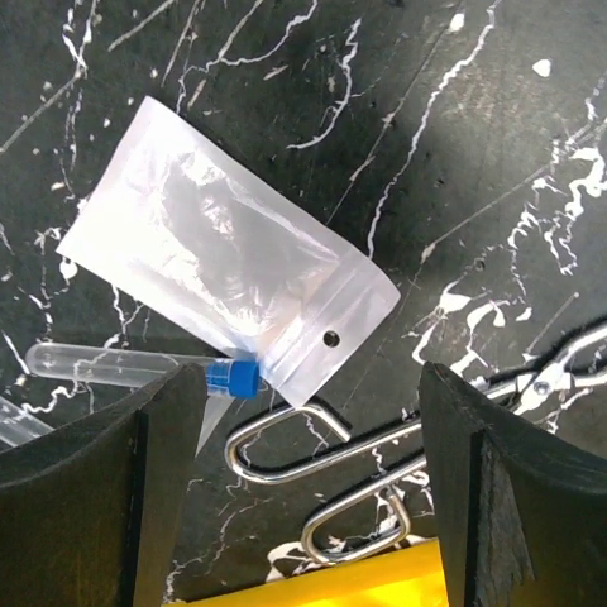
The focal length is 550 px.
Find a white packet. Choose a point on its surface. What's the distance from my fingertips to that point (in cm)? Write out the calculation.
Where the fingertips would meet: pixel (308, 374), depth ~ 14.9 cm
White packet: pixel (192, 237), depth ~ 17.2 cm
Forward = object depth - fingertip depth = 17.2 - 14.9 = 2.3 cm
Right of the fingertips ~ -3.7 cm
Down from the fingertips ~ -4.0 cm
Straight-line distance = sqrt(forward**2 + right**2 + down**2) = sqrt(2.3**2 + (-3.7)**2 + (-4.0)**2) = 5.9 cm
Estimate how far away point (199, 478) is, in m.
0.22
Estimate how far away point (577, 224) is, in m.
0.17
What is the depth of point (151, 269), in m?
0.18
